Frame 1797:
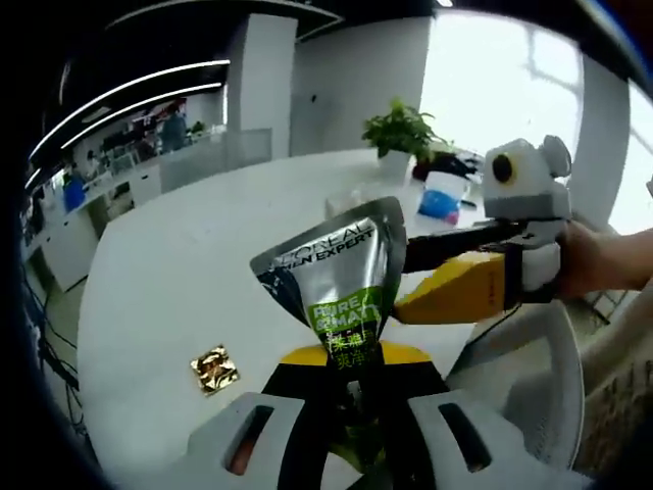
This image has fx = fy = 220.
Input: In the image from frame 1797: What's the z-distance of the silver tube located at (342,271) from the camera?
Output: 9.5 centimeters
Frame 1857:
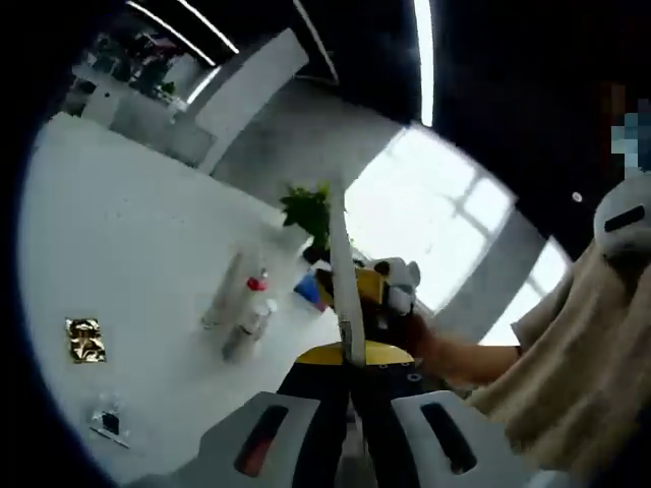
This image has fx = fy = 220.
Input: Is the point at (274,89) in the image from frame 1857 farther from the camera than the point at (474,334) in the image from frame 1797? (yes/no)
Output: yes
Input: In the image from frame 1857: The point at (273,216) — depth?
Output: 138.9 centimeters
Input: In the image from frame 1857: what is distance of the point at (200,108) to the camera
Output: 165.2 centimeters
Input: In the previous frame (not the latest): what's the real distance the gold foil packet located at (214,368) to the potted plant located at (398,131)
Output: 102.3 centimeters
